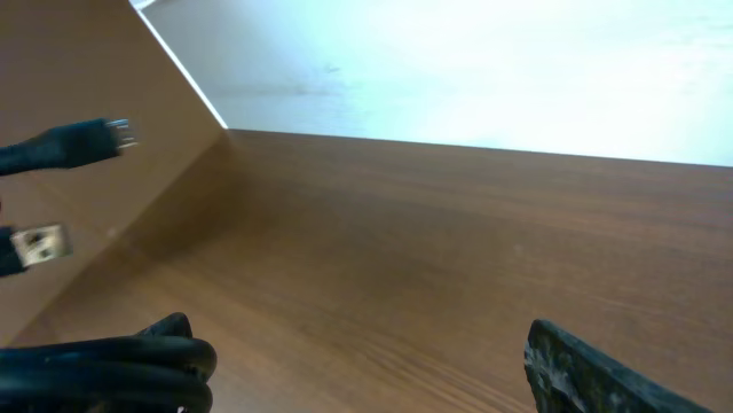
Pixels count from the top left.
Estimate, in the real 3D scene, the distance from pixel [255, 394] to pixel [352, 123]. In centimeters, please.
~54.6 cm

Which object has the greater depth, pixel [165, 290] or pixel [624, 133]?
Pixel [165, 290]

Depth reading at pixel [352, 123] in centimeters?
~81.1 cm

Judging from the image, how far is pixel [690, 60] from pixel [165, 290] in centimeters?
~88.4 cm

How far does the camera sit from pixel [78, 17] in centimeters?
~81.0 cm

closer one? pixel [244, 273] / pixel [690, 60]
Pixel [690, 60]

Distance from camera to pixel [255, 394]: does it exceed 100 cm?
No

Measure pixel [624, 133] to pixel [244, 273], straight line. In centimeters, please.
~64.9 cm

